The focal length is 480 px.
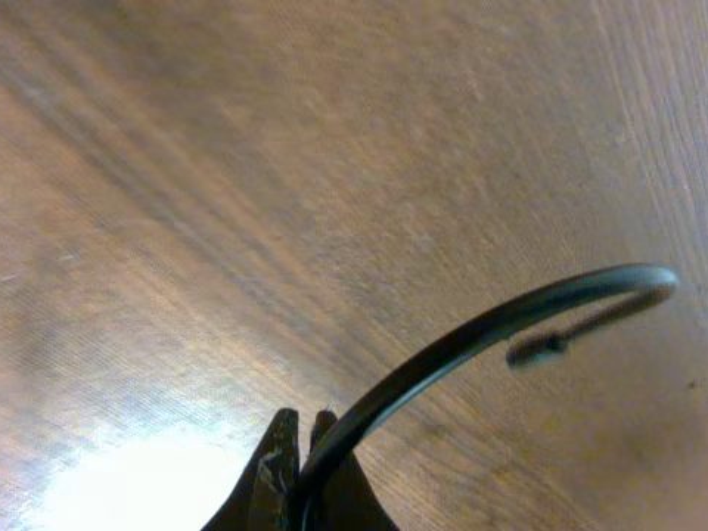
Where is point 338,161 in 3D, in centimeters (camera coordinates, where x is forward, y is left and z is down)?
(15.4, 0.5, -3.3)

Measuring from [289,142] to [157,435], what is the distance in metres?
0.10

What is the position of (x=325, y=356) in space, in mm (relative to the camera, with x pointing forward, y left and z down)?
(174, 11, 33)

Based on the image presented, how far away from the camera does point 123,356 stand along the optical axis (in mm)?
138

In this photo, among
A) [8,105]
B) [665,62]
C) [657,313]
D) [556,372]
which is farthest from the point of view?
[657,313]

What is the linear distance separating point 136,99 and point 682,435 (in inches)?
15.10

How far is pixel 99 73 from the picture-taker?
0.12m

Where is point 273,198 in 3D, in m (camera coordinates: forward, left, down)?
(0.147, 0.025, -0.021)

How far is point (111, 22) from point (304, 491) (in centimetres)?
11.6

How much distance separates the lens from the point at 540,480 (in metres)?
0.27

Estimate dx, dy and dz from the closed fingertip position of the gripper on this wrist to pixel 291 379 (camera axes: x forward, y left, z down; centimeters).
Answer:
(7.5, 1.4, 0.7)

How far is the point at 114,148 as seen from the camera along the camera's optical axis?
0.399 feet

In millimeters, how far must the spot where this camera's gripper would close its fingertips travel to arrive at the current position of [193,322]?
68

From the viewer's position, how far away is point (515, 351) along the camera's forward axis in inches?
8.85

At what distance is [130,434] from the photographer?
0.479 feet

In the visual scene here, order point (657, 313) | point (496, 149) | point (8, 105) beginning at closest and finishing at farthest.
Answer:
1. point (8, 105)
2. point (496, 149)
3. point (657, 313)

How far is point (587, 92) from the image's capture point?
200 mm

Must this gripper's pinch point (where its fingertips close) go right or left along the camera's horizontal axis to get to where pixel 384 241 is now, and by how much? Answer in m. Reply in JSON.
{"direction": "right", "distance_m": 0.019}

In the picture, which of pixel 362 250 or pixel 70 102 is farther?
pixel 362 250

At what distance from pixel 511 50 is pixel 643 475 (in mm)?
294

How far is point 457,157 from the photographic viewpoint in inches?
6.97

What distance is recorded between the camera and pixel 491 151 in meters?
0.18

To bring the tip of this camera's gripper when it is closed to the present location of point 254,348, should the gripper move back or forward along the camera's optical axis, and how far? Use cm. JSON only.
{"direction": "forward", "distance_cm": 6.4}

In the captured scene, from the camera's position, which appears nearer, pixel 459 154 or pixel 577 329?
pixel 459 154

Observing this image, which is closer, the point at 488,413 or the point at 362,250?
the point at 362,250

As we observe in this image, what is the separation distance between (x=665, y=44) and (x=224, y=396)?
0.23m

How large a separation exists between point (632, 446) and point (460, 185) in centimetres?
23.0
